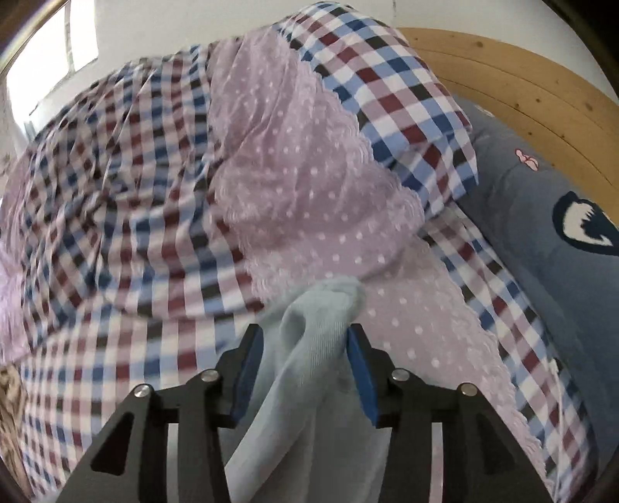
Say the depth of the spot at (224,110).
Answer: The camera is 0.340 metres from the spot at (224,110).
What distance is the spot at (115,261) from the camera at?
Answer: Around 0.282 metres.
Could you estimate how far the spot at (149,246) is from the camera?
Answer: Roughly 0.286 metres.
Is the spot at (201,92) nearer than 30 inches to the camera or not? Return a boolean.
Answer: true
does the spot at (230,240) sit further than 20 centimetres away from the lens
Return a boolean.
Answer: true
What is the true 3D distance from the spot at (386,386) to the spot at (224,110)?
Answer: It's about 0.454 metres.
